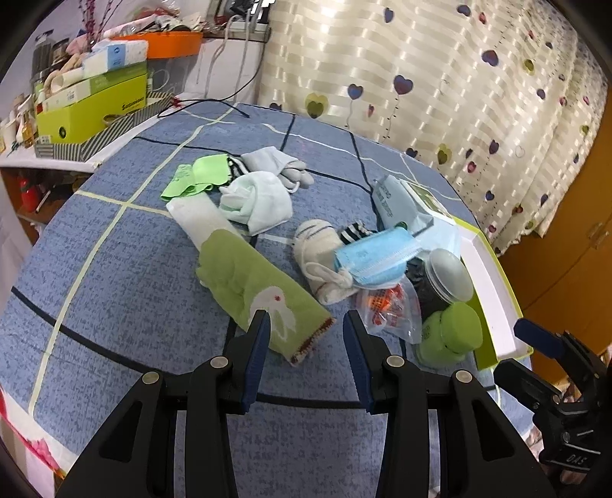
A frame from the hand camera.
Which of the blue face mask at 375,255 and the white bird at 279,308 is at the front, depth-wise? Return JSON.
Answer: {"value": "white bird"}
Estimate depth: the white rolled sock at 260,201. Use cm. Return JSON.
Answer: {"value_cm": 22.3}
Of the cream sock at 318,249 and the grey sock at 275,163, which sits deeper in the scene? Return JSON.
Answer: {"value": "grey sock"}
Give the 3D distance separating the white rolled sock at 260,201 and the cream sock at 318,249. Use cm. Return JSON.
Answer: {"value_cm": 7.4}
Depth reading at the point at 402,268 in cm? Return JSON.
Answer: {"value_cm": 20.6}
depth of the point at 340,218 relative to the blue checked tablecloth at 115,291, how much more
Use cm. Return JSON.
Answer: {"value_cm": 15.5}
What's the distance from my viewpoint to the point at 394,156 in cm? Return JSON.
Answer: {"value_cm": 57.7}
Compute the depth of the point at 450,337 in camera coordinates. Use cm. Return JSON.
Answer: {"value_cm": 17.2}
